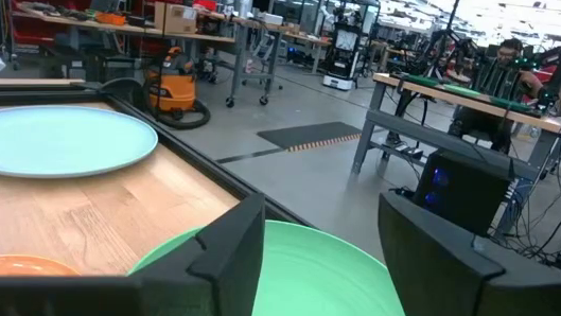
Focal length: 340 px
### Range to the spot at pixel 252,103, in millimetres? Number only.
4142

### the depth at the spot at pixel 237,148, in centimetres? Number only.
280.8

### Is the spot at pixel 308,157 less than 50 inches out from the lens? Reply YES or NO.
NO.

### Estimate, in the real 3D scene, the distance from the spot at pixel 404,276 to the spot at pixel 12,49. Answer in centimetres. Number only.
419.2

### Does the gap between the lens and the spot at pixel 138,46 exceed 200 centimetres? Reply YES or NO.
YES.

